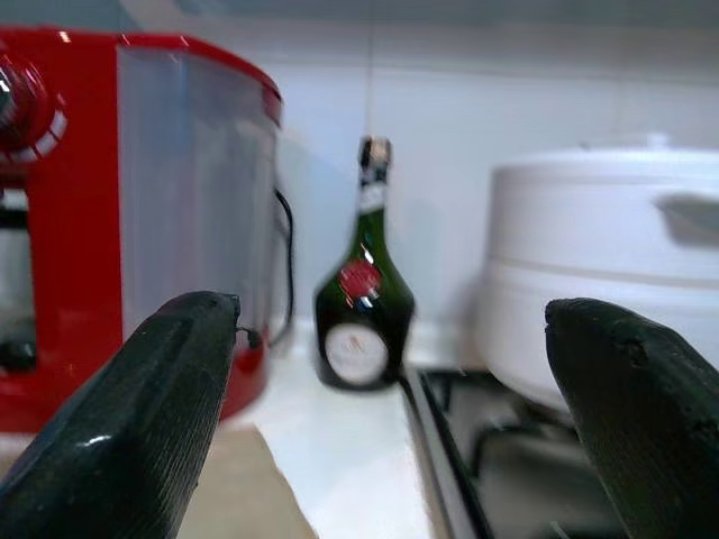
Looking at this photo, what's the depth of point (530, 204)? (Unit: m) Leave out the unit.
0.33
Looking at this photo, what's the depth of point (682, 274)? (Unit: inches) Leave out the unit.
11
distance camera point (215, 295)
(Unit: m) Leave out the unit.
0.09
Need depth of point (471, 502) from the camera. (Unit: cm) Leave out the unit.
27
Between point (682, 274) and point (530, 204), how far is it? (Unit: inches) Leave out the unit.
4
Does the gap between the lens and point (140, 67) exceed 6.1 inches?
Yes.
